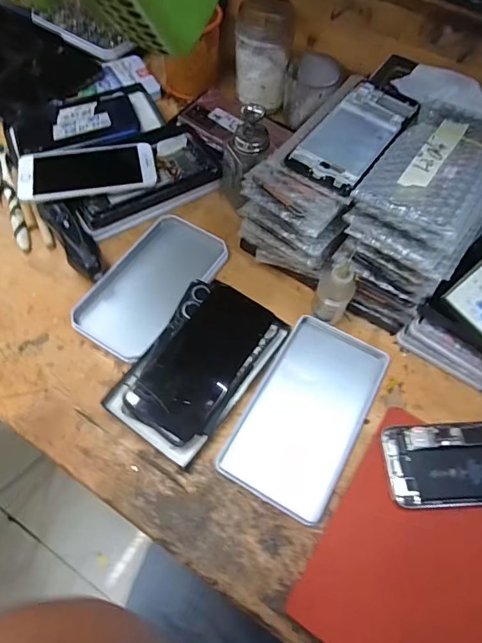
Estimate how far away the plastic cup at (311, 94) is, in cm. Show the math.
Edge pixels: (338, 62), (283, 119)
True size ≈ 10.5 cm
Size in the image = √((338 - 283)² + (119 - 62)²) = 79 px
Focal length ≈ 440 px
Depth = focal length × true size / size in the image = 440 × 10.5 / 79 = 58.5 cm
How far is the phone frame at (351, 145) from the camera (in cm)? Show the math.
Edge pixels: (388, 91), (313, 180)
True size ≈ 11.4 cm
Size in the image = √((388 - 313)² + (180 - 91)²) = 116 px
Depth = focal length × true size / size in the image = 440 × 11.4 / 116 = 43.2 cm
